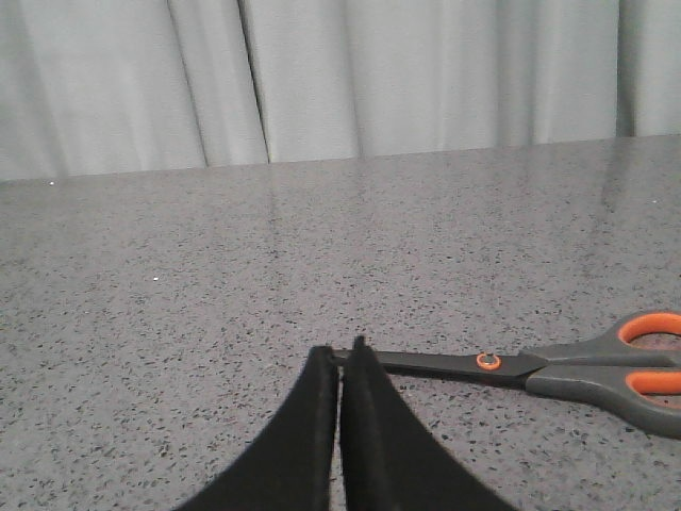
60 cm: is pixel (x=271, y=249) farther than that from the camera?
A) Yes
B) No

B

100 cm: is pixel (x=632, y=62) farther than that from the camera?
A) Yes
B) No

B

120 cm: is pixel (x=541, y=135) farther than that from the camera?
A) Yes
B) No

B

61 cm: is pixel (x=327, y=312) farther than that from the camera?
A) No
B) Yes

A

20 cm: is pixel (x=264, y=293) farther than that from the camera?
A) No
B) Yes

B

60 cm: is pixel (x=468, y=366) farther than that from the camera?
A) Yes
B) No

B

